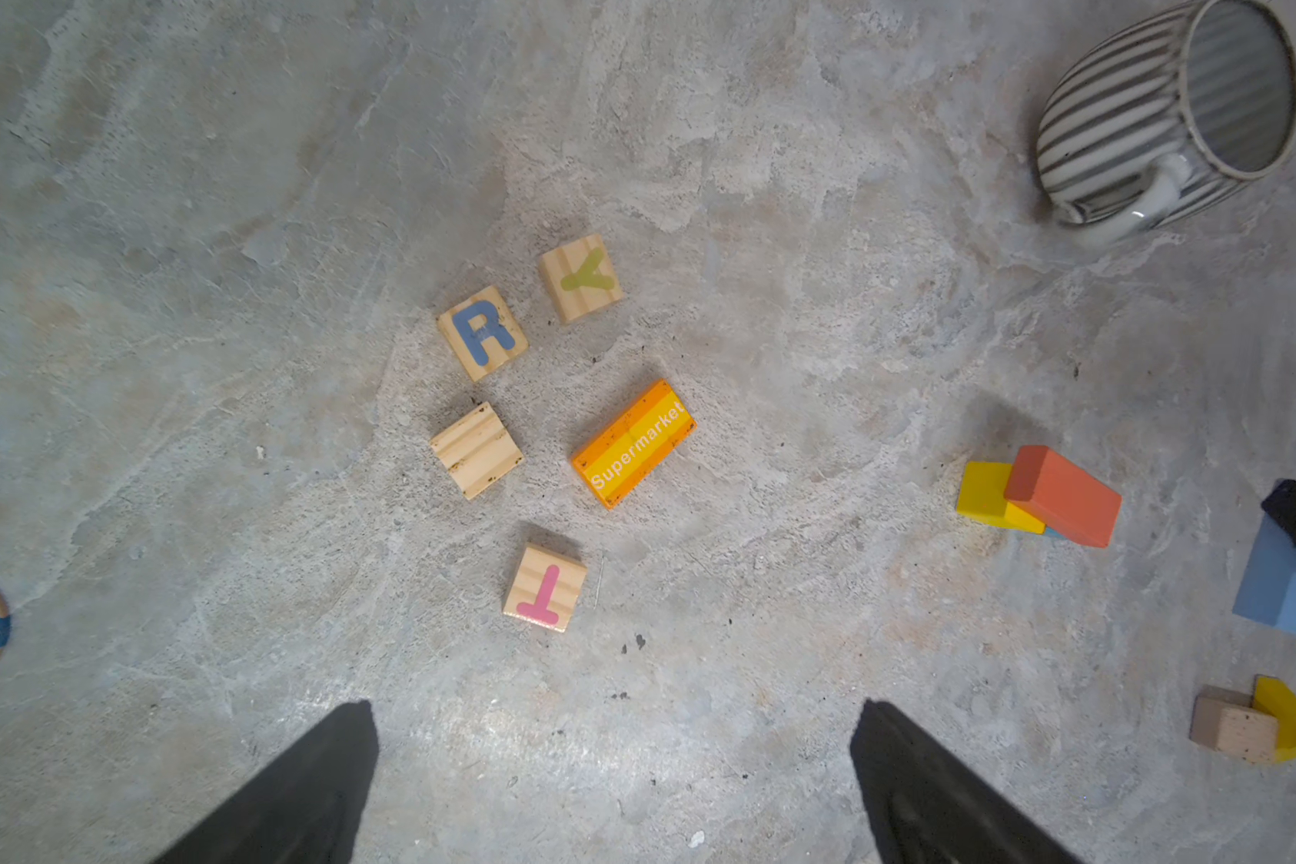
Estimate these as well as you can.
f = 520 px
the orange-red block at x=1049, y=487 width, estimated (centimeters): 3.3
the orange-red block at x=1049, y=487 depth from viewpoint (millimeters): 266
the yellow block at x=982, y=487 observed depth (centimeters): 29.6
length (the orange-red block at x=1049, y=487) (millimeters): 67
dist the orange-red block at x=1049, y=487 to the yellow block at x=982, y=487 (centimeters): 3.3
